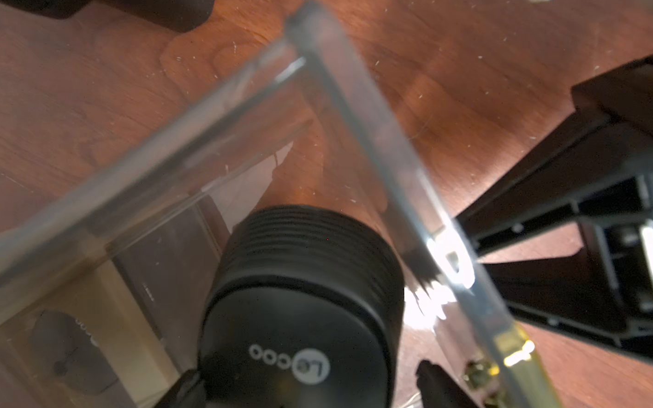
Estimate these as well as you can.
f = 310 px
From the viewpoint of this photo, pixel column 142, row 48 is 176mm away.
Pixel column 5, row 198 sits 202mm from the camera.
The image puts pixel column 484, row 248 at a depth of 115mm.
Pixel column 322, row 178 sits 190mm from the camera.
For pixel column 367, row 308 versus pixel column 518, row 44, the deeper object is pixel column 518, row 44.
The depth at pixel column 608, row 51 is 165mm.
